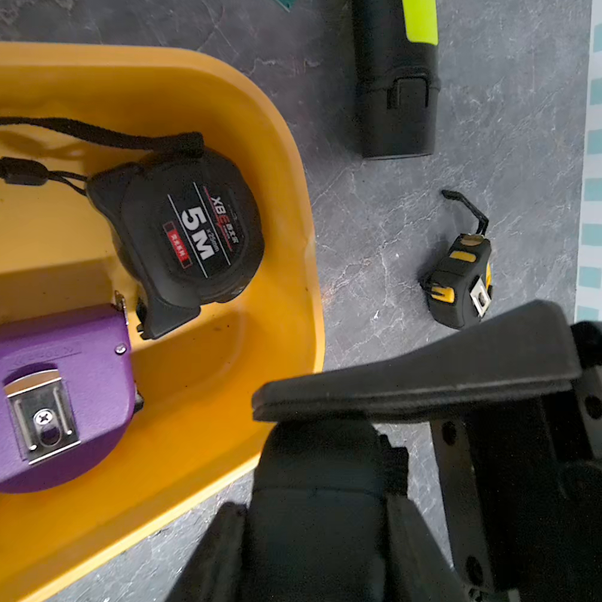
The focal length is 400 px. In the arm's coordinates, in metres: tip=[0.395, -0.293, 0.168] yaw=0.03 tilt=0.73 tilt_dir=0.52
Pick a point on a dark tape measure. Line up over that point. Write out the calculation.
Dark tape measure: at (312, 549)
Going straight down, the gripper lands at: (134, 370)
Offset right in the image: about -0.013 m (as if seen from straight overhead; perspective puts the point's pixel right of the landing spot)
Offset up in the image: about 0.011 m (as if seen from straight overhead; perspective puts the point's pixel below the landing spot)
Image right, in the arm's axes = (cos(yaw), sin(yaw)) = (cos(0.03), sin(0.03)) = (1.000, 0.030)
Image up, in the arm's axes = (-sin(yaw), cos(yaw)) = (-0.030, 1.000)
Move = offset right * image right + offset up * image up = -0.013 * (1.000, 0.030) + 0.011 * (-0.030, 1.000) = (-0.013, 0.011) m
Goal = tip + move = (0.395, -0.293) + (-0.013, 0.011) = (0.382, -0.282) m
Distance to move = sqrt((-0.013)^2 + 0.011^2) = 0.017 m
Lined up to begin with (within 0.02 m)? 0.017 < 0.02, so yes
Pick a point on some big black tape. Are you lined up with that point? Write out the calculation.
Big black tape: at (186, 232)
Going straight down, the gripper lands at: (134, 370)
Offset right in the image: about 0.014 m
Offset up in the image: about 0.067 m
Image right, in the arm's axes = (cos(yaw), sin(yaw)) = (cos(0.03), sin(0.03)) = (1.000, 0.030)
Image up, in the arm's axes = (-sin(yaw), cos(yaw)) = (-0.030, 1.000)
Move = offset right * image right + offset up * image up = 0.014 * (1.000, 0.030) + 0.067 * (-0.030, 1.000) = (0.012, 0.067) m
Goal = tip + move = (0.395, -0.293) + (0.012, 0.067) = (0.407, -0.226) m
Distance to move = sqrt(0.012^2 + 0.067^2) = 0.068 m
Lined up (within 0.02 m)? 0.068 >= 0.02, so no
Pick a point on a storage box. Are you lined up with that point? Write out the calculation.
Storage box: at (292, 212)
Going straight down, the gripper lands at: (134, 370)
Offset right in the image: about 0.057 m
Offset up in the image: about 0.075 m
Image right, in the arm's axes = (cos(yaw), sin(yaw)) = (cos(0.03), sin(0.03)) = (1.000, 0.030)
Image up, in the arm's axes = (-sin(yaw), cos(yaw)) = (-0.030, 1.000)
Move = offset right * image right + offset up * image up = 0.057 * (1.000, 0.030) + 0.075 * (-0.030, 1.000) = (0.055, 0.077) m
Goal = tip + move = (0.395, -0.293) + (0.055, 0.077) = (0.450, -0.216) m
Distance to move = sqrt(0.055^2 + 0.077^2) = 0.095 m
Lined up (within 0.02 m)? 0.095 >= 0.02, so no
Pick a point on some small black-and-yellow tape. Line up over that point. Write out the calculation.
Small black-and-yellow tape: at (456, 282)
Going straight down, the gripper lands at: (134, 370)
Offset right in the image: about 0.239 m
Offset up in the image: about 0.031 m
Image right, in the arm's axes = (cos(yaw), sin(yaw)) = (cos(0.03), sin(0.03)) = (1.000, 0.030)
Image up, in the arm's axes = (-sin(yaw), cos(yaw)) = (-0.030, 1.000)
Move = offset right * image right + offset up * image up = 0.239 * (1.000, 0.030) + 0.031 * (-0.030, 1.000) = (0.238, 0.038) m
Goal = tip + move = (0.395, -0.293) + (0.238, 0.038) = (0.633, -0.255) m
Distance to move = sqrt(0.238^2 + 0.038^2) = 0.241 m
Lined up to begin with (within 0.02 m)? 0.241 >= 0.02, so no
